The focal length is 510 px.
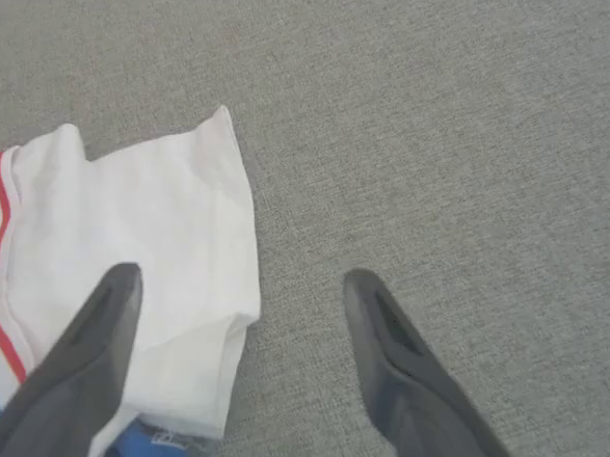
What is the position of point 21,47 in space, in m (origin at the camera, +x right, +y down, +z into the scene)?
(-0.161, -0.105, 0.273)

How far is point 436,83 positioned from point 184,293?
0.434 feet

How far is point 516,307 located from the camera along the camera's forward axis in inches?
6.69

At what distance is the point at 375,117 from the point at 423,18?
0.06 m

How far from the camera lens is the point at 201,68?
0.776 ft

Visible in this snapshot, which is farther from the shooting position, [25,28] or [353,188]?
[25,28]

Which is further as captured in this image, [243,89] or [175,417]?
[243,89]

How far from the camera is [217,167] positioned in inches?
7.85

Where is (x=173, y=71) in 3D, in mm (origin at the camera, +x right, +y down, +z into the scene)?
(-62, -75, 237)

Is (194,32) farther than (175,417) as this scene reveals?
Yes

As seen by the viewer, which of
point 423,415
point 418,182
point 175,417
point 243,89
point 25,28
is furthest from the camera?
point 25,28

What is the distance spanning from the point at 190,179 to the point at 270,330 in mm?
68

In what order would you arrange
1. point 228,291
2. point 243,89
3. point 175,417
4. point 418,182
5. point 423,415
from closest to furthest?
point 423,415
point 175,417
point 228,291
point 418,182
point 243,89

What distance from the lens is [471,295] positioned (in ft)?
0.57

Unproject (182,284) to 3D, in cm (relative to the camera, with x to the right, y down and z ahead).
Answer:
(-4.2, 1.9, 17.3)

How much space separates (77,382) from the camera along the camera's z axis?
2.89 inches

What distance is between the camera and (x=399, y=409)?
0.08m

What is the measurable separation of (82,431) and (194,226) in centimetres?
11.6

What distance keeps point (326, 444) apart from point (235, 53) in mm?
173

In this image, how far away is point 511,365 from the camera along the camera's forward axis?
0.530 ft

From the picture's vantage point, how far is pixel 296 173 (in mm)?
201

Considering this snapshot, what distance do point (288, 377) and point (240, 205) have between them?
6.5 cm

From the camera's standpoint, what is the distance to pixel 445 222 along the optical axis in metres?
0.19
